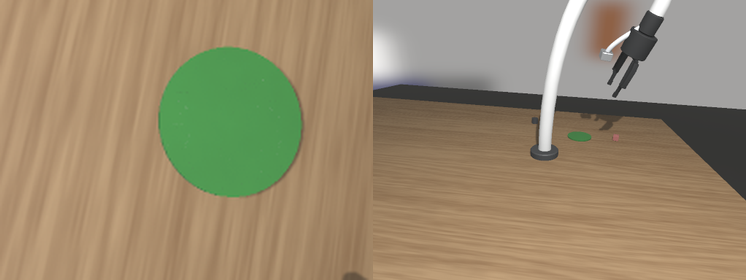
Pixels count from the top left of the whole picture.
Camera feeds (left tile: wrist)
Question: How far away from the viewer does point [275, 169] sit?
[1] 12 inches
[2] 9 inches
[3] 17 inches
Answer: 1

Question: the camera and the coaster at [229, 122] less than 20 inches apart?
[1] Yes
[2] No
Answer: 1

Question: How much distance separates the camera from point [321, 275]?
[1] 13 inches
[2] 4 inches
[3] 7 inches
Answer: 1

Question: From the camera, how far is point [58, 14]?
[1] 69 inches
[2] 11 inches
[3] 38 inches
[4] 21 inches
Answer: 2

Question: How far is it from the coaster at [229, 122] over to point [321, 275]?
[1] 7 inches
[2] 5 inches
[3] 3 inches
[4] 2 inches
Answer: 2

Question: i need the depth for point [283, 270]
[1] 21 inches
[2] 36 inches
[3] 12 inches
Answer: 3

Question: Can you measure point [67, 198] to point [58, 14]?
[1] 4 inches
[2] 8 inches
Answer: 1

